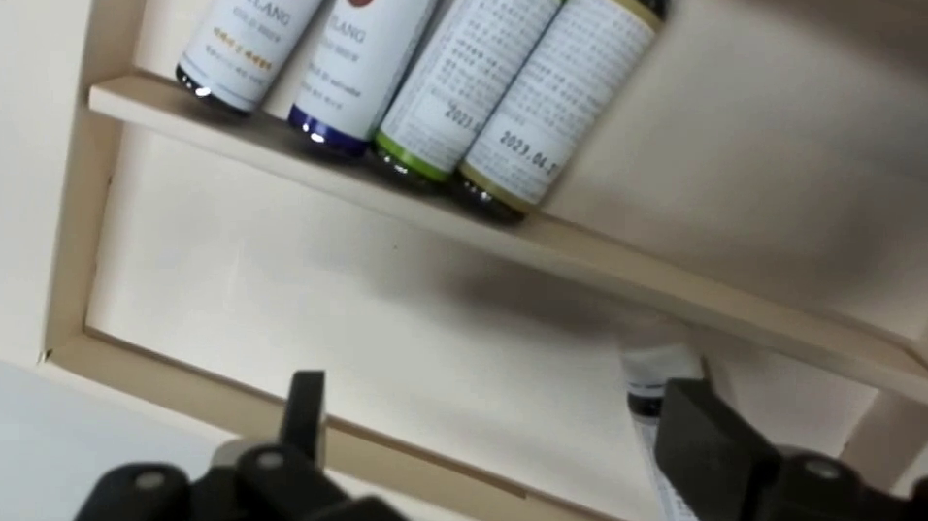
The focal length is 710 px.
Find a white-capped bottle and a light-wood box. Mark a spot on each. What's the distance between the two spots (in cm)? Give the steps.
White-capped bottle: pixel (501, 14), depth ~ 17.5 cm
Light-wood box: pixel (182, 263), depth ~ 23.3 cm
Gap in the image plane ~ 10.9 cm
Depth gap = 23.3 - 17.5 = 5.8 cm
Total distance = sqrt(gap in the image plane**2 + depth gap**2) = sqrt(10.9**2 + 5.8**2) = 12.3 cm
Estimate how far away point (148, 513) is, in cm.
10.3
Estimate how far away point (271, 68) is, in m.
0.190
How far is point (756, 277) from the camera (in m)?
0.210
